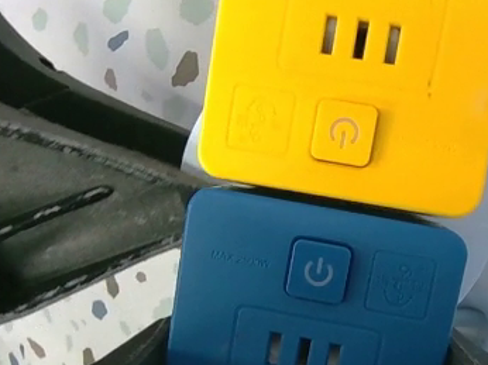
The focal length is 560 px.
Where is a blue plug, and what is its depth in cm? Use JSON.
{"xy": [315, 313], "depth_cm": 11.3}
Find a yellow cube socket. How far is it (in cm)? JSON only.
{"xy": [366, 31], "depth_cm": 10.3}
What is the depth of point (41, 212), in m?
0.159
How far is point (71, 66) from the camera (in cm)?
29.3
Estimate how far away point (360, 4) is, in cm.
10.0
